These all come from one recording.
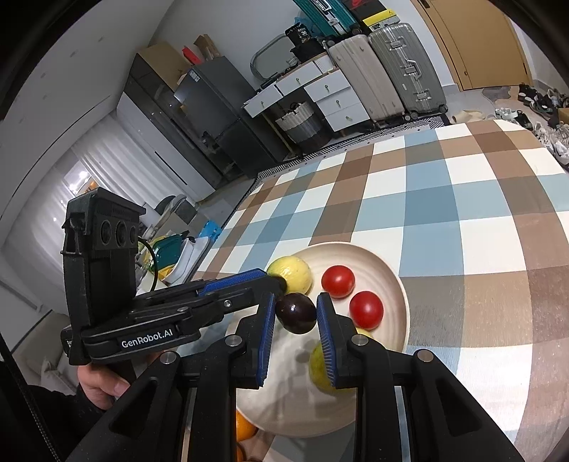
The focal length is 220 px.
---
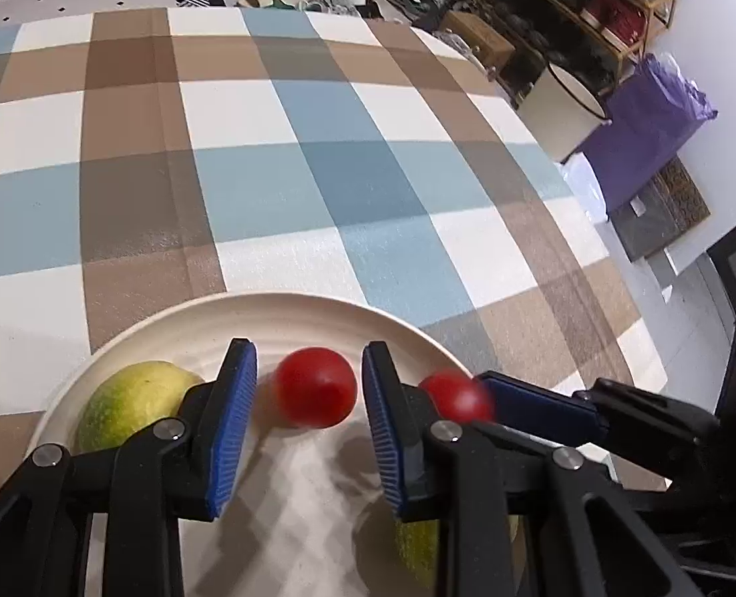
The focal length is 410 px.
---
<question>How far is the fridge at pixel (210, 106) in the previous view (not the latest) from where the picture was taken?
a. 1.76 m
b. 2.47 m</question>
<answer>a</answer>
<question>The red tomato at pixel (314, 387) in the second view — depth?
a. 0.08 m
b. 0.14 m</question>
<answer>b</answer>
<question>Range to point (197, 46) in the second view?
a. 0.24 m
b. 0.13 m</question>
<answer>a</answer>
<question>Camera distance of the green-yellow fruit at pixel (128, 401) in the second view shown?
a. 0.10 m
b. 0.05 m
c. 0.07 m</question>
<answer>a</answer>
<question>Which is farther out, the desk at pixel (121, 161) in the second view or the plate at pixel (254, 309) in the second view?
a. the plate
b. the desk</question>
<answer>b</answer>
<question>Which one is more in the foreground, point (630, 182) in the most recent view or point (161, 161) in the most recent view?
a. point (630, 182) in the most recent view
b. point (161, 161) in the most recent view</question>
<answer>b</answer>
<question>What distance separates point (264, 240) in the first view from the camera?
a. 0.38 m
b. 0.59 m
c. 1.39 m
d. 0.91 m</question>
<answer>a</answer>
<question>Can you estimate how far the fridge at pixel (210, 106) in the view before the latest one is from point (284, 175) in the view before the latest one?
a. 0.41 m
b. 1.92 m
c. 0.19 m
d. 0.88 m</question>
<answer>b</answer>
